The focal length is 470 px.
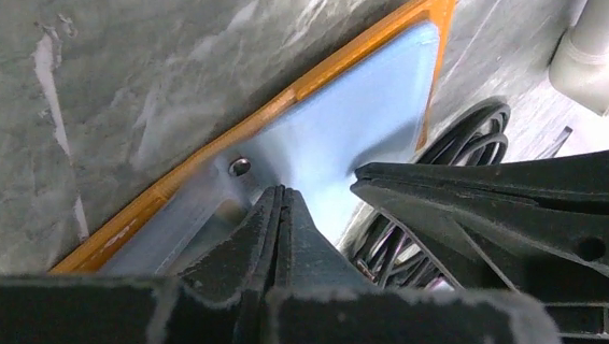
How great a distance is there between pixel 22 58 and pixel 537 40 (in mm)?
267

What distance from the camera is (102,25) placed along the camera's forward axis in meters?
0.079

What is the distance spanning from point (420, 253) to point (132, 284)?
13.60 inches

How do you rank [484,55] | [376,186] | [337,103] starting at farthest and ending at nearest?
[484,55] > [376,186] > [337,103]

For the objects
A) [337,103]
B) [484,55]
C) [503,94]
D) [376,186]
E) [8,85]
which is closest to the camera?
[8,85]

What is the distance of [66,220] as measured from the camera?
0.105m

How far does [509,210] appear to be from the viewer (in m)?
0.160

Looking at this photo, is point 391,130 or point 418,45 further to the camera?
point 391,130

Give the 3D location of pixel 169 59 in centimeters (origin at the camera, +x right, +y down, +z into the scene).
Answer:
(-2.8, -2.3, 9.4)

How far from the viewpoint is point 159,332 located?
0.034 meters

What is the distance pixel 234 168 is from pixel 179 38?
0.046m

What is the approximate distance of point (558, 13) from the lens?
0.260 metres

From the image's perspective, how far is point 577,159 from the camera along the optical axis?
160 millimetres

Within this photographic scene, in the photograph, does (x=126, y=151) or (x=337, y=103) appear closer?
(x=126, y=151)

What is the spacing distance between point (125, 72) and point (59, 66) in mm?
13

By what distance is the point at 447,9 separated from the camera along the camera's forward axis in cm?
15.1

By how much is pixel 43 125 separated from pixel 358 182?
0.124 metres

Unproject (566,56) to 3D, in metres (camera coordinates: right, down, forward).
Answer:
(0.170, -0.075, 0.295)

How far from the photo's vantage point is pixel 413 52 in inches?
5.92

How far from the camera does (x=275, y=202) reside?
0.126 metres

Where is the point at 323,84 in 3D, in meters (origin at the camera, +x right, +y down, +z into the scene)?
(0.005, -0.025, 0.132)

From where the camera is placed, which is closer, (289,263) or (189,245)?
(289,263)
